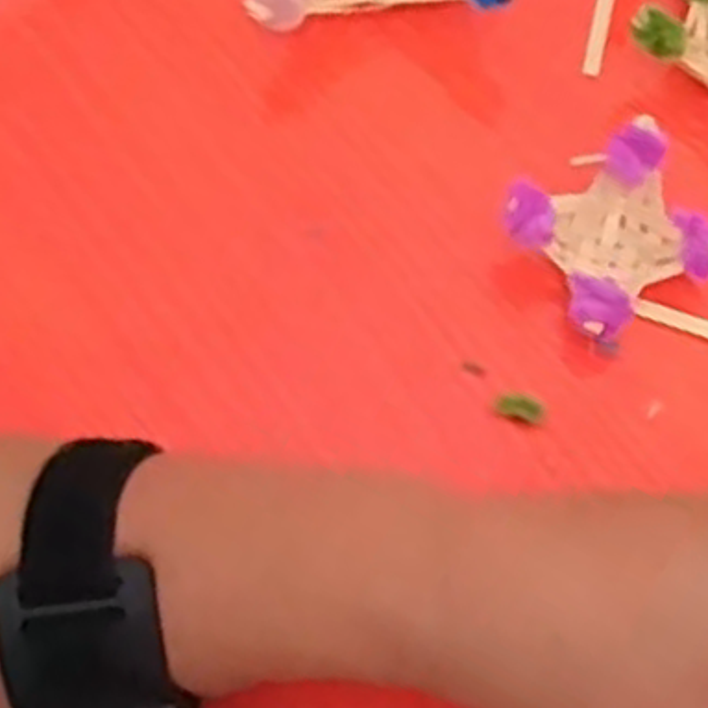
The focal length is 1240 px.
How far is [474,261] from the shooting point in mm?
408

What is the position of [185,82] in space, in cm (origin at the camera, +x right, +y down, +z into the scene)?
(-5.6, -9.1, 44.8)

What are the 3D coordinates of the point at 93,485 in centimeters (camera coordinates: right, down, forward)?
(-6.0, 3.1, 29.1)

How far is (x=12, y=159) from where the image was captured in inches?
16.70

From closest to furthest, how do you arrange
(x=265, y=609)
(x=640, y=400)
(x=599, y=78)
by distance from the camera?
(x=265, y=609) → (x=640, y=400) → (x=599, y=78)

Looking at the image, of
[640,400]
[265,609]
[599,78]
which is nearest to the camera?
[265,609]

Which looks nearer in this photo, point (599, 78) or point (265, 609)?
point (265, 609)

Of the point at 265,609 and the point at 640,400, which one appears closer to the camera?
the point at 265,609

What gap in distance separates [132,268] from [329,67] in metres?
0.11

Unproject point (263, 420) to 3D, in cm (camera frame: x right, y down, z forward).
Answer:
(-2.7, 2.0, 37.7)

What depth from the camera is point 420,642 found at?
0.27 m

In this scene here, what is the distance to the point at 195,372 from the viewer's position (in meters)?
0.39

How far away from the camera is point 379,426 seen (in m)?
0.38

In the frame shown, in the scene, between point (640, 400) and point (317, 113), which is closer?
point (640, 400)

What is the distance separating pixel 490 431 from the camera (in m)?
0.37

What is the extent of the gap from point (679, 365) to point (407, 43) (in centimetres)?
15.5

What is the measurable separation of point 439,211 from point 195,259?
0.267 ft

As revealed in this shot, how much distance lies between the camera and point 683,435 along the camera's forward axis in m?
0.37

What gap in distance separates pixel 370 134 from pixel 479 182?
0.04m

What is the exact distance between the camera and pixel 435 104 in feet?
1.46

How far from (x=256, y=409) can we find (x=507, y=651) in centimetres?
14.3

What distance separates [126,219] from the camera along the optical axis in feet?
1.37

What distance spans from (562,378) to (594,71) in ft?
0.38
